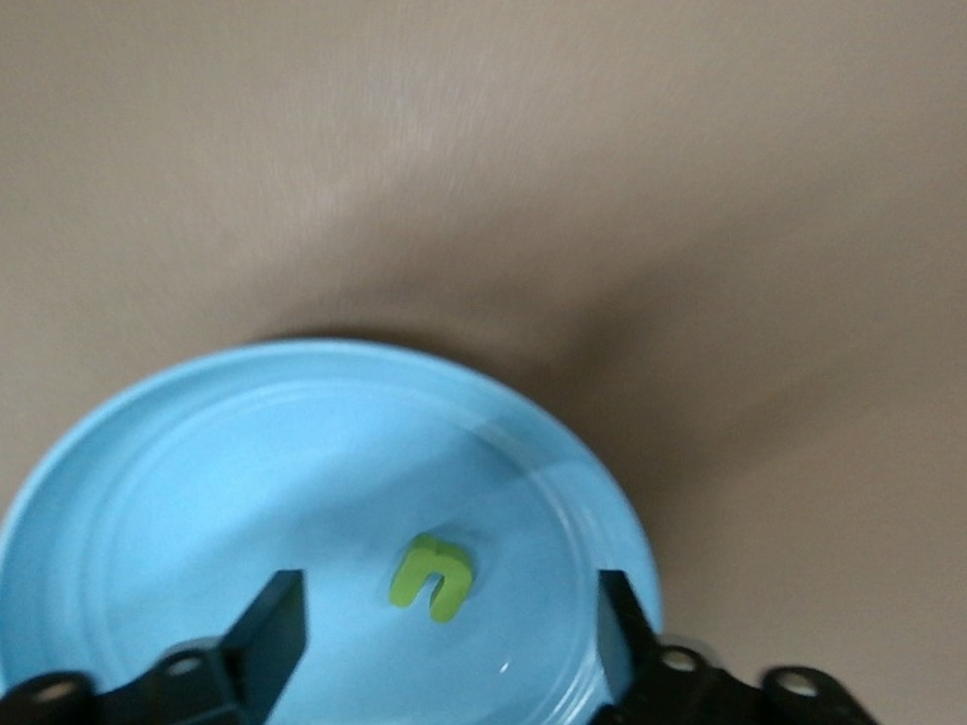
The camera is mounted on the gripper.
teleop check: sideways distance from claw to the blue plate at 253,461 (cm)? Maybe 6.1cm to the left.
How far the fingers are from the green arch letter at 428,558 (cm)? approx 2.0cm
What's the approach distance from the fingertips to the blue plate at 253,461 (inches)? The blue plate at 253,461 is 0.6in ahead.
